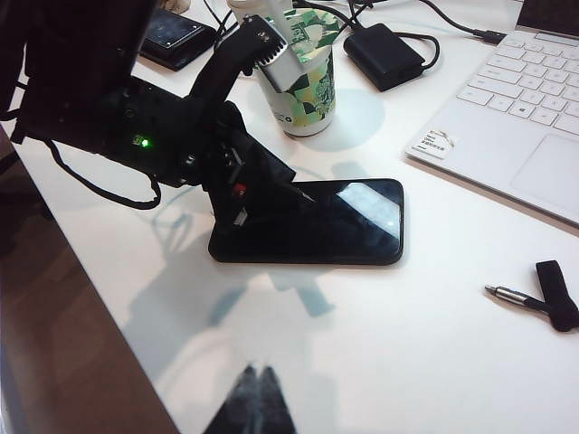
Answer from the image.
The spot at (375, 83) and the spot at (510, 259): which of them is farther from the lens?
The spot at (375, 83).
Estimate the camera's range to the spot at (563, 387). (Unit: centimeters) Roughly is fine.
24 cm.
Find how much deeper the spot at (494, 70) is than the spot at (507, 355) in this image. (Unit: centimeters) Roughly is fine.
15 cm.
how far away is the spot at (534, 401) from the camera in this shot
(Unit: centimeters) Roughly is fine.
24 cm.
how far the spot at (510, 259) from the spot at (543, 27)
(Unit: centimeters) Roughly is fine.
28 cm.
